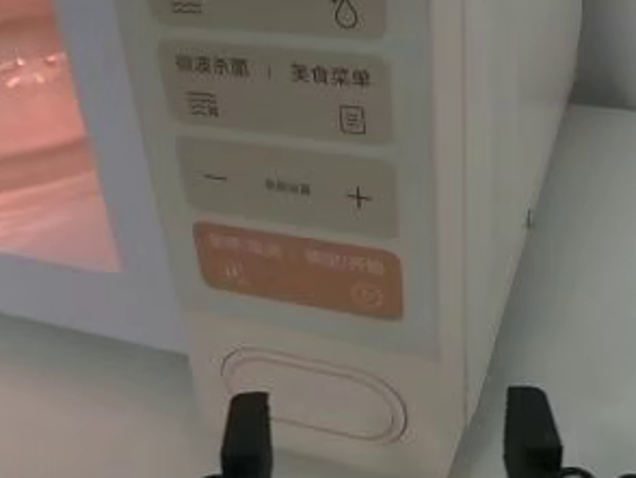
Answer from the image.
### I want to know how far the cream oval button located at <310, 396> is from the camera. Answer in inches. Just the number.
10.1

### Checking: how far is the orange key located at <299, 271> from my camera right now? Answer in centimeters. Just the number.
22.9

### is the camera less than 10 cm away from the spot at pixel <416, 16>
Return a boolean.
false

